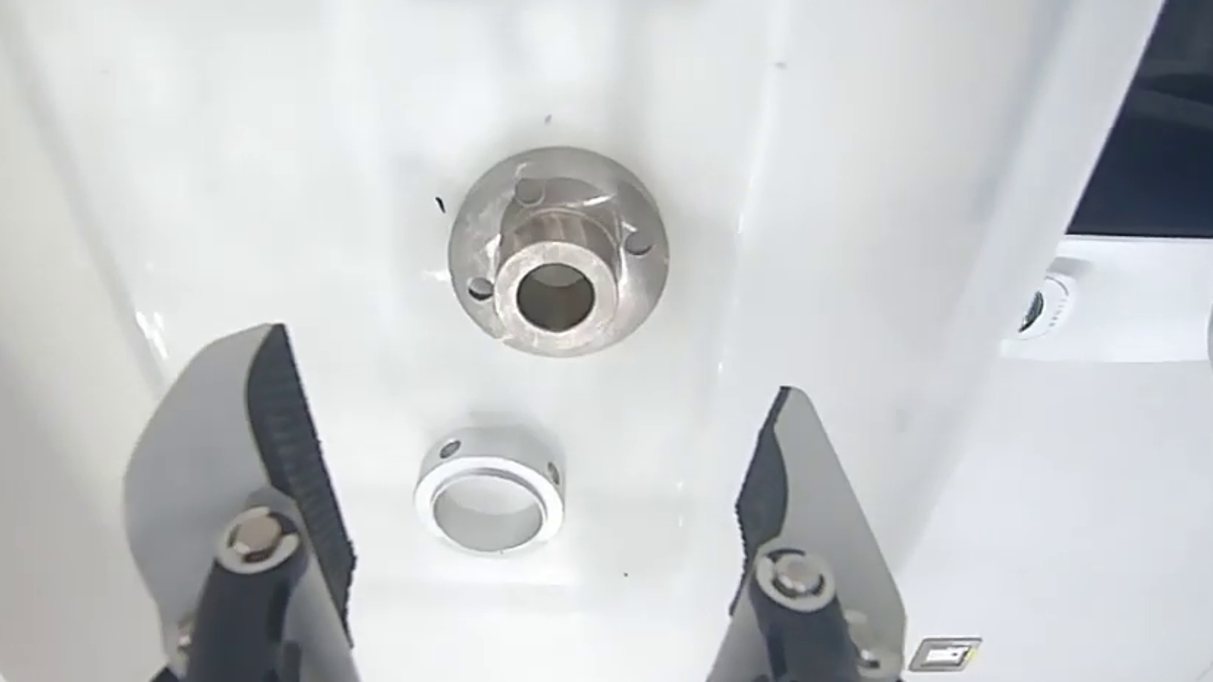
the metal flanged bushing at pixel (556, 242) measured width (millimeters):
55
